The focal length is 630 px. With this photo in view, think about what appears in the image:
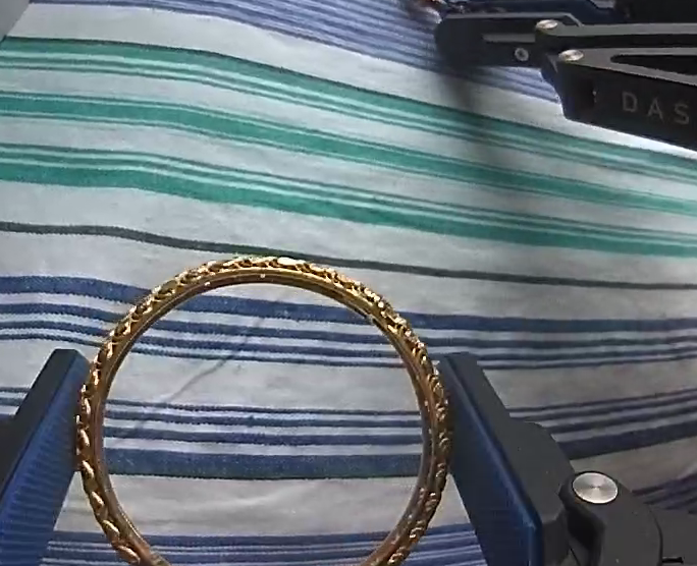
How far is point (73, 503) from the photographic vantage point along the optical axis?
133 mm

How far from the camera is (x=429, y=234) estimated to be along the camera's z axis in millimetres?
194

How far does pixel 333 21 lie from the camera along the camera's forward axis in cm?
20.8

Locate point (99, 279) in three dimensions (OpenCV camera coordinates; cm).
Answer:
(-6.3, 0.0, 15.0)

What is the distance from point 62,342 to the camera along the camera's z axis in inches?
5.59

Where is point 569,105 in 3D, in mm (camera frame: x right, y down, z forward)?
(64, -48, 166)

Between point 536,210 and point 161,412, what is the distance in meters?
0.14

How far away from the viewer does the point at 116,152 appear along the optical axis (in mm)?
162

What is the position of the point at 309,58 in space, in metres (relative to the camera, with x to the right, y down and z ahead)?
(-0.012, -0.074, 0.198)

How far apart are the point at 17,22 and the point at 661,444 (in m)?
0.26

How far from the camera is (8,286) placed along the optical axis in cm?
14.0

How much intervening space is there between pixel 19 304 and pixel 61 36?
0.09m

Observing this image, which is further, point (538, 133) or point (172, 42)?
point (538, 133)

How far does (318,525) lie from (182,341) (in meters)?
0.06

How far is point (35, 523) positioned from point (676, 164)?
280 millimetres

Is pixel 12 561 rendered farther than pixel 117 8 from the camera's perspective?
No

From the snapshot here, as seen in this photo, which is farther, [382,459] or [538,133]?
[538,133]

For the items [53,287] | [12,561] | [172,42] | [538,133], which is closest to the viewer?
[12,561]

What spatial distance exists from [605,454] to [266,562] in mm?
117

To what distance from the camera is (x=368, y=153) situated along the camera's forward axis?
7.66 inches

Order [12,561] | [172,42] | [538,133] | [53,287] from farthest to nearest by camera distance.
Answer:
[538,133], [172,42], [53,287], [12,561]

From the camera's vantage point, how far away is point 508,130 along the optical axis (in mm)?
222

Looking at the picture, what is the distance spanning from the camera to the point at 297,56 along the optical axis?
196mm
